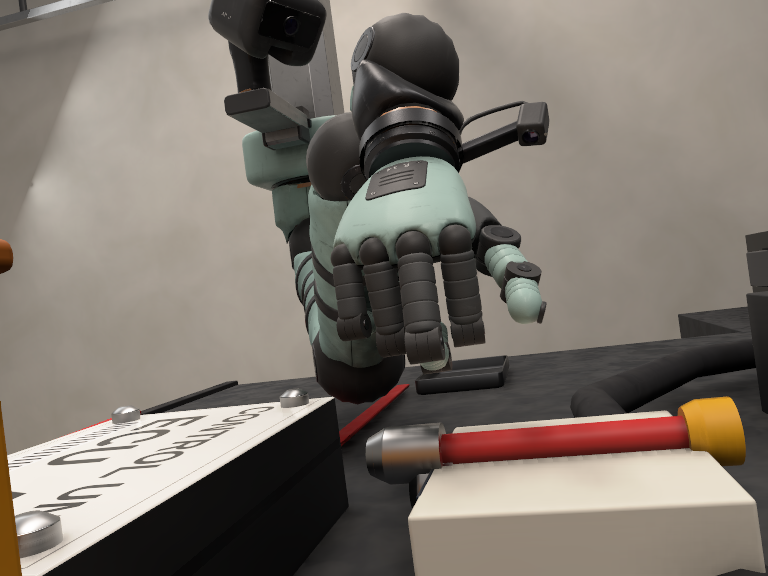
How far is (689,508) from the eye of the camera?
23.7cm

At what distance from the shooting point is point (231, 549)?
330 mm

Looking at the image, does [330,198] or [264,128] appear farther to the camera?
[264,128]

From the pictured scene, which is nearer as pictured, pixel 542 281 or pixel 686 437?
pixel 686 437

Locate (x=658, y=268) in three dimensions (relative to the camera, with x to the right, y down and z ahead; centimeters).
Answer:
(108.0, -7.7, 253.4)

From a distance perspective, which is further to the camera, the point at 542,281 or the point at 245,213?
the point at 245,213

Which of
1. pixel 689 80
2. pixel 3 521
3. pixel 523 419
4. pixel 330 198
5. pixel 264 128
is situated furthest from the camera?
pixel 689 80

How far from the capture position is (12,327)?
3.231 m

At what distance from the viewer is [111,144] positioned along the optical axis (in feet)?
10.115

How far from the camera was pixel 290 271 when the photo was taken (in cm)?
288.7

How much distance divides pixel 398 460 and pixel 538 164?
245.8 cm

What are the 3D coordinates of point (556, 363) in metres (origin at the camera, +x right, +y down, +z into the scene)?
(0.318, 0.139, 1.186)

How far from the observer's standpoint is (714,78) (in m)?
2.476

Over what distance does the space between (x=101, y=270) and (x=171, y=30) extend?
1180mm

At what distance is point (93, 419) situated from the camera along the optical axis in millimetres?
3134

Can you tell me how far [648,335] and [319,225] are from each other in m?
2.331

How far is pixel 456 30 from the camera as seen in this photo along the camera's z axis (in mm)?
2698

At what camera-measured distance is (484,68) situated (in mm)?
2674

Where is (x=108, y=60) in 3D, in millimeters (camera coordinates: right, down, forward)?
(-1316, -1087, 3078)

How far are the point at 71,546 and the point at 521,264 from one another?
0.721 feet

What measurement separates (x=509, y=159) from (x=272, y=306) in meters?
1.218

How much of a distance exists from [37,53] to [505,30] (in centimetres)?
226.5

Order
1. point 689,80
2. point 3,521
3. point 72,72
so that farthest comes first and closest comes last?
1. point 72,72
2. point 689,80
3. point 3,521
